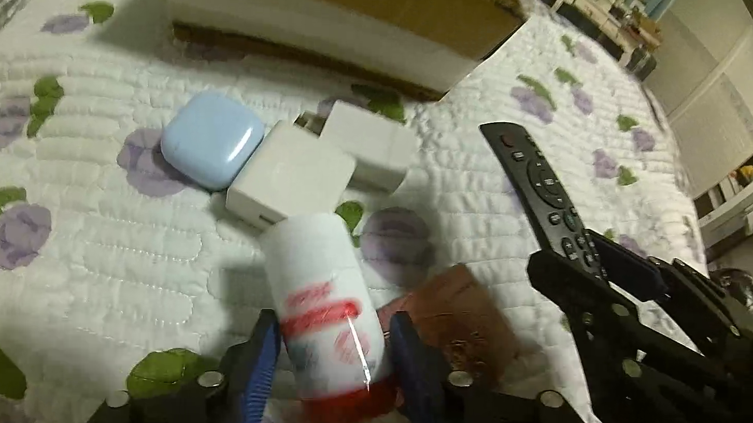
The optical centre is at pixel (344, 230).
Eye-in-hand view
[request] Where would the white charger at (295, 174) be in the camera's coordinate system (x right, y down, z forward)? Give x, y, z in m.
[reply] -0.018, -0.030, 0.149
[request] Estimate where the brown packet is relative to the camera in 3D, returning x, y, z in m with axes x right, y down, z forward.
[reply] 0.062, 0.040, 0.153
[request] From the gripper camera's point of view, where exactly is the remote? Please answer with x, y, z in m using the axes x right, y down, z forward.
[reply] 0.095, -0.016, 0.119
